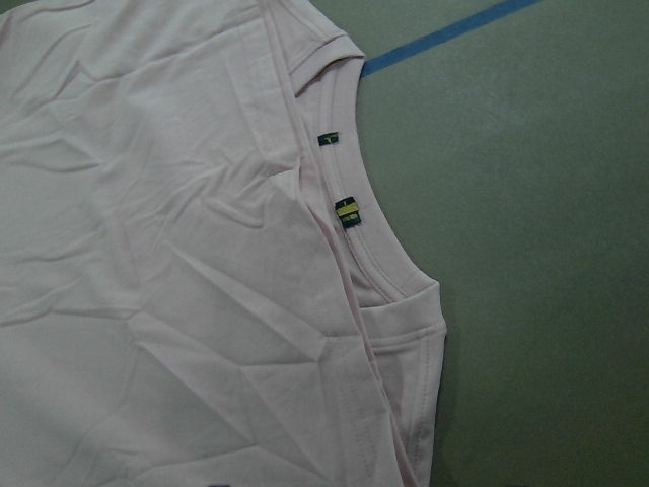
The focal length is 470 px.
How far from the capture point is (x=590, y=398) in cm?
20.4

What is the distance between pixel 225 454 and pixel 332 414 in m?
0.061

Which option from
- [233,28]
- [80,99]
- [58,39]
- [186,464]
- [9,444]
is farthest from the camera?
[58,39]

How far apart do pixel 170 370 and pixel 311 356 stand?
0.278 ft

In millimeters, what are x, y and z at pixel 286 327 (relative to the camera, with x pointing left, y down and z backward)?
(21, 46, -254)

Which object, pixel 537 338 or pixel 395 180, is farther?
pixel 395 180

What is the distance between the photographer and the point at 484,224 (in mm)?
241

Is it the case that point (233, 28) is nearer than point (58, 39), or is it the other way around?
point (233, 28)

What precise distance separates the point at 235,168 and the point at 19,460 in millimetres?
217

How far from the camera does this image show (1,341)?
0.310 meters

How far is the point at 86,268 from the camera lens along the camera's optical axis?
308mm

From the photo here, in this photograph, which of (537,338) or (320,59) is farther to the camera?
(320,59)

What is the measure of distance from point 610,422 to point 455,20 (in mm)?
231

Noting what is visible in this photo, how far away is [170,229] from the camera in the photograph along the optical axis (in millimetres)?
297

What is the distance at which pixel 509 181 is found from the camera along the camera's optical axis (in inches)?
9.60

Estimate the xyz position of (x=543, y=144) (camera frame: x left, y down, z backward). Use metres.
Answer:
(-0.113, -0.051, -0.244)

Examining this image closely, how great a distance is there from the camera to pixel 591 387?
20.5cm

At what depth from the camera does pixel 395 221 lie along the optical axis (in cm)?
25.5

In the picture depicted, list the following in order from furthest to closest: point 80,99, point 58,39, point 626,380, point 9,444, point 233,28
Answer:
point 58,39
point 80,99
point 233,28
point 9,444
point 626,380

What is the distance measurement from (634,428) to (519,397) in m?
0.046

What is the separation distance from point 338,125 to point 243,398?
16.6cm

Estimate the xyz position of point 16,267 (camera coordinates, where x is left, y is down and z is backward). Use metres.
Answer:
(0.216, 0.018, -0.326)

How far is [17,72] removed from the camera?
1.296 ft
